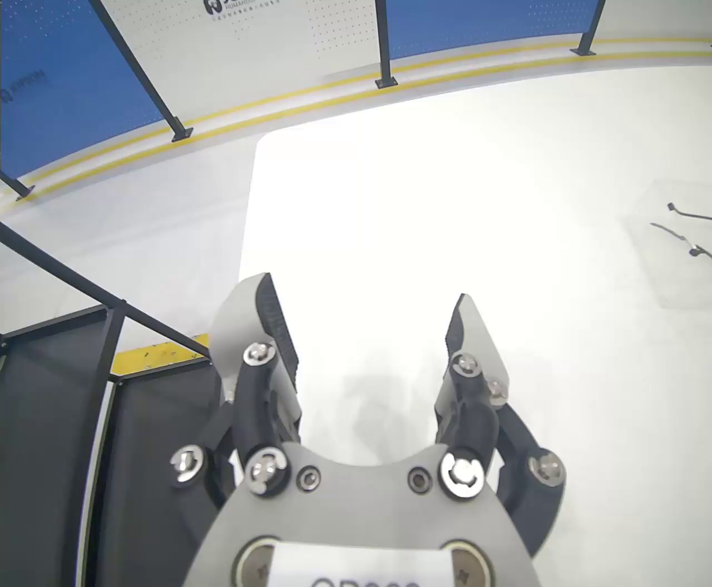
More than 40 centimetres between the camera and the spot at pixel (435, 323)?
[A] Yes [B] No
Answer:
[B]
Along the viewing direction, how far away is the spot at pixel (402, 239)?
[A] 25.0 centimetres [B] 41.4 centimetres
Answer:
[A]
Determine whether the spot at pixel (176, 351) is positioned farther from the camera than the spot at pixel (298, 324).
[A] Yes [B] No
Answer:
[A]
